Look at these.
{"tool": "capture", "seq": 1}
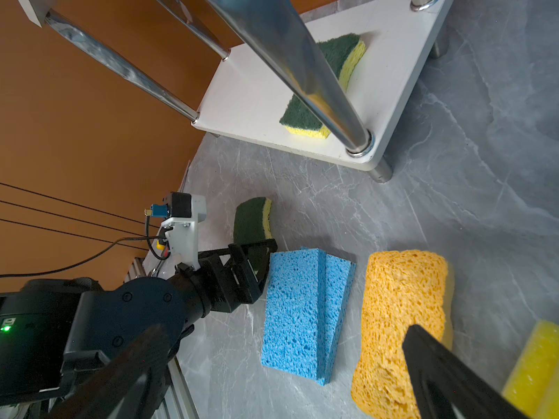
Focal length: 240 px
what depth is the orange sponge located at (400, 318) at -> approximately 0.165 m
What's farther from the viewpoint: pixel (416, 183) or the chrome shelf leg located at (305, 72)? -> pixel (416, 183)
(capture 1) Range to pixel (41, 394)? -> approximately 0.183 m
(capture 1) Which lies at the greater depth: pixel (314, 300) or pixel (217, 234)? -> pixel (217, 234)
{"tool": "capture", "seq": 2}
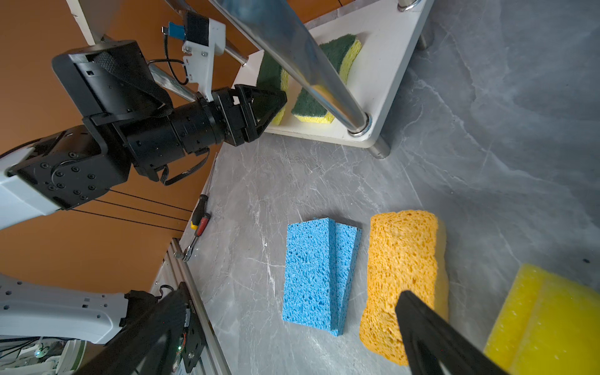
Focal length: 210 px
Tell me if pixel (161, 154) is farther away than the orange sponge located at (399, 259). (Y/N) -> Y
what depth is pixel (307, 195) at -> approximately 0.361 m
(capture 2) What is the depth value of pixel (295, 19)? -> approximately 0.162 m
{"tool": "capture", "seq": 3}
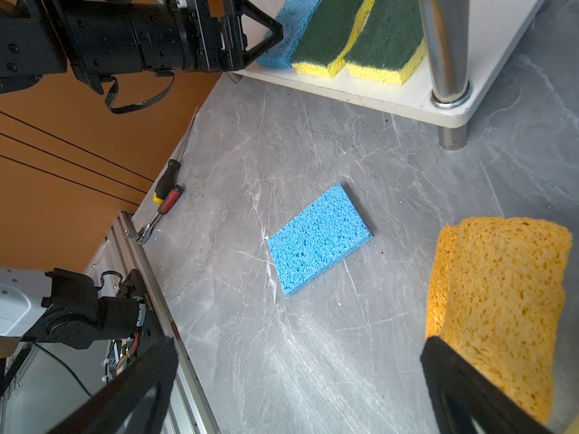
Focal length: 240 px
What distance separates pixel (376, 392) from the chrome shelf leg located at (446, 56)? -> approximately 0.259 m
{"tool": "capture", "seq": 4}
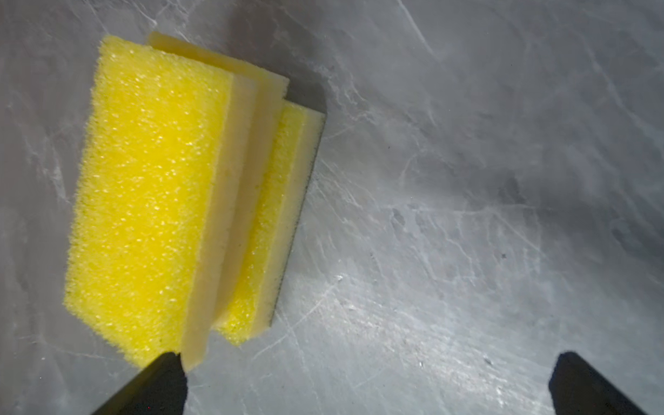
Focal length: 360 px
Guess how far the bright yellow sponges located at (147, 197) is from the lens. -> approximately 0.147 m
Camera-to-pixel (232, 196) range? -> approximately 0.148 m
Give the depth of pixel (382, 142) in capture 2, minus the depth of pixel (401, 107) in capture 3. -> 0.047 m
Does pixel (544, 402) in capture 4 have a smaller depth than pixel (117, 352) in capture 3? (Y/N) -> Y
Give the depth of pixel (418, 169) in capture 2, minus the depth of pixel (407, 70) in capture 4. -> 0.097 m
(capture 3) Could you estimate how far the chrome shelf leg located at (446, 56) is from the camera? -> approximately 0.159 m
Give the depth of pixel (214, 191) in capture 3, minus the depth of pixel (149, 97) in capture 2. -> 0.236 m
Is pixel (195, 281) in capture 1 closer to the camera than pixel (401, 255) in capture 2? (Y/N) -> N
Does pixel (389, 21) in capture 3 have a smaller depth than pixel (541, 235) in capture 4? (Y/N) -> N
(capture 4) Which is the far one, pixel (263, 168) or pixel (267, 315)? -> pixel (267, 315)
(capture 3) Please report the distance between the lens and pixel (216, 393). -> approximately 0.318 m
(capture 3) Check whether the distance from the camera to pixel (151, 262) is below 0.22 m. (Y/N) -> N
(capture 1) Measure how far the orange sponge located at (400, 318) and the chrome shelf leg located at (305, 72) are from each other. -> approximately 0.177 m
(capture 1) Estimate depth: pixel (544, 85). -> approximately 0.198 m
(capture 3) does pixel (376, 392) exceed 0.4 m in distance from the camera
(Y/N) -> N
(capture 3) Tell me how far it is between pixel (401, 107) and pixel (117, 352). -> approximately 0.586 m
